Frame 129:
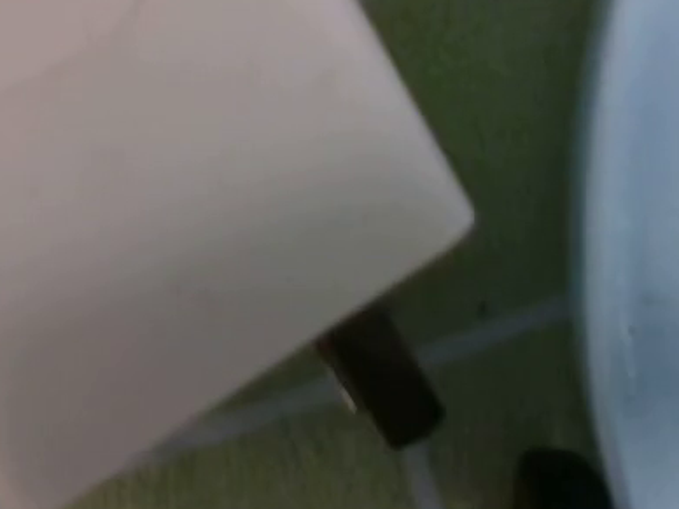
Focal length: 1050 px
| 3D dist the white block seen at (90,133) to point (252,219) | 14 millimeters |
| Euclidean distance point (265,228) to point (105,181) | 13 millimeters |
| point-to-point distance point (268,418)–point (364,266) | 32 millimeters |
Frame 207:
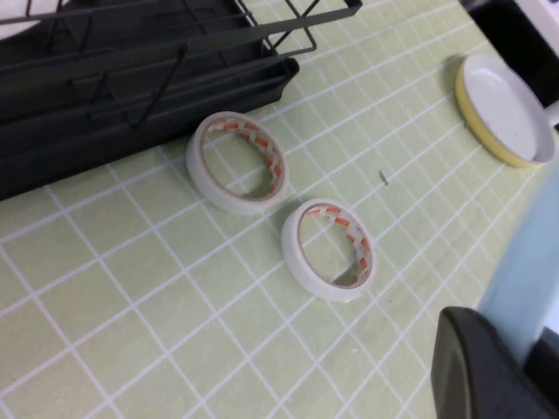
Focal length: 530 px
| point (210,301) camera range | 393 millimeters |
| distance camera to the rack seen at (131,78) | 426 millimeters |
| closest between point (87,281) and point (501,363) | point (501,363) |
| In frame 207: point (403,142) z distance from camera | 620 millimeters |
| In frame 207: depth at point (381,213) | 543 millimeters |
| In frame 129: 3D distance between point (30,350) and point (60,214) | 11 millimeters |
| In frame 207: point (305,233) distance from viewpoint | 473 millimeters |
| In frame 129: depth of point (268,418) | 112 millimeters |
